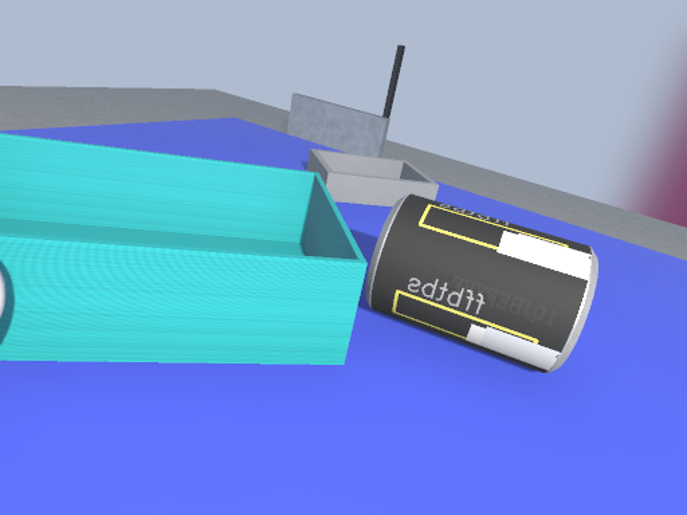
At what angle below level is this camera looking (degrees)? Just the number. 25
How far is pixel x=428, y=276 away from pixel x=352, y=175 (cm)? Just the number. 24.1
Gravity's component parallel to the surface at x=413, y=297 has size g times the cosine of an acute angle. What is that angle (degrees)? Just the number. 8
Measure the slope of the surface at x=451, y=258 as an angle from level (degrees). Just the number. 56
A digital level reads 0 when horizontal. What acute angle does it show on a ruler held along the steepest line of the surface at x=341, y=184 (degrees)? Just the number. 90
